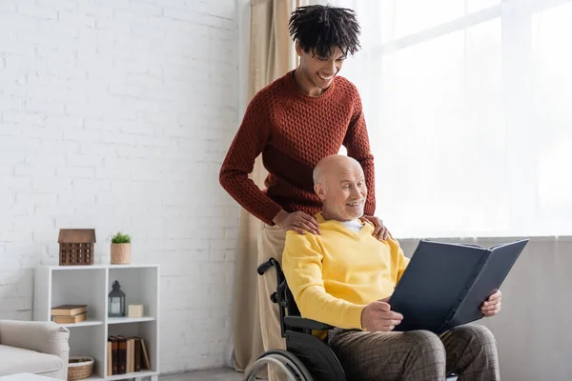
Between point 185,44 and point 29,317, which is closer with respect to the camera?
point 29,317

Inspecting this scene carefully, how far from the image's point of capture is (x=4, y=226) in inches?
149

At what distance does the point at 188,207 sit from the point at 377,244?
2.54 metres

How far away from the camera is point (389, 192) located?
340 centimetres

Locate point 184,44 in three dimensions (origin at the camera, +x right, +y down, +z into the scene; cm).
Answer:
(-70, -100, 452)

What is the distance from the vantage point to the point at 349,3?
3701 mm

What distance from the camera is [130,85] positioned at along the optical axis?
14.0 feet

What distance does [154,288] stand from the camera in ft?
13.1

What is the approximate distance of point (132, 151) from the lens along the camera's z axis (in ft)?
13.9

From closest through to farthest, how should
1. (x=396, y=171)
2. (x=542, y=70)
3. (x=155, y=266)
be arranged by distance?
(x=542, y=70) < (x=396, y=171) < (x=155, y=266)

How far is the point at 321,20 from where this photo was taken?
2.10m

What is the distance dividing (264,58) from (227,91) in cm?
46

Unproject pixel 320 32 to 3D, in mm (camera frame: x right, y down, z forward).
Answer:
(110, -500, 2086)

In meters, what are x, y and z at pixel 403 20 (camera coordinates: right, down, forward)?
(0.61, -0.88, 3.41)

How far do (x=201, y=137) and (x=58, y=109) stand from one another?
97 centimetres

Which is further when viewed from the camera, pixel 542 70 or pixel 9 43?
pixel 9 43

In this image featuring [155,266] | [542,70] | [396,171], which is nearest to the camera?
[542,70]

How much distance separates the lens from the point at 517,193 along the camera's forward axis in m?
2.76

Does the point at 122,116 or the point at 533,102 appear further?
the point at 122,116

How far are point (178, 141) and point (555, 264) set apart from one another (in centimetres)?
266

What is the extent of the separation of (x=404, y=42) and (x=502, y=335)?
155cm

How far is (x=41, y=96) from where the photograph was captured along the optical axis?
13.0 ft

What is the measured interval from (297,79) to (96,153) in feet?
7.30
